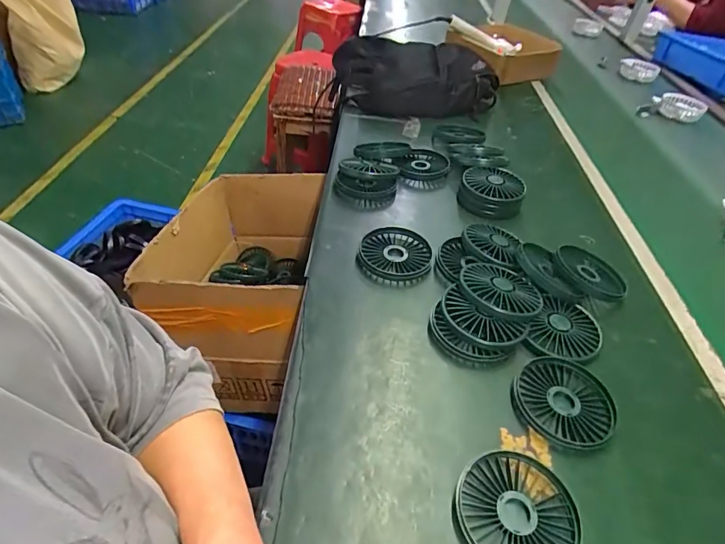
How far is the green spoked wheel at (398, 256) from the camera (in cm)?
51.9
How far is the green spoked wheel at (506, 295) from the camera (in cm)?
45.4
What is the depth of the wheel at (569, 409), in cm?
39.4
